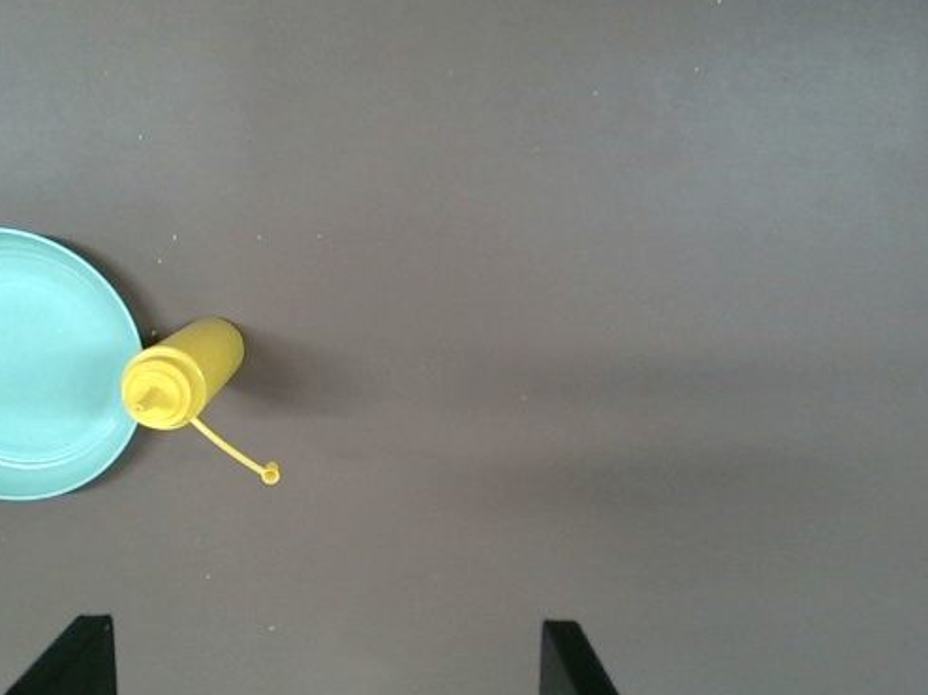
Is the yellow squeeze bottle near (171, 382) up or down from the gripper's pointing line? up
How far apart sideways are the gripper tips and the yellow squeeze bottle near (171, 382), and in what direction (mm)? left: 100
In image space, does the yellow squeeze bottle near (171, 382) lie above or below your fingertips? above
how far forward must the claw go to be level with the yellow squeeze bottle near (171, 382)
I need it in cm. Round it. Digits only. 23
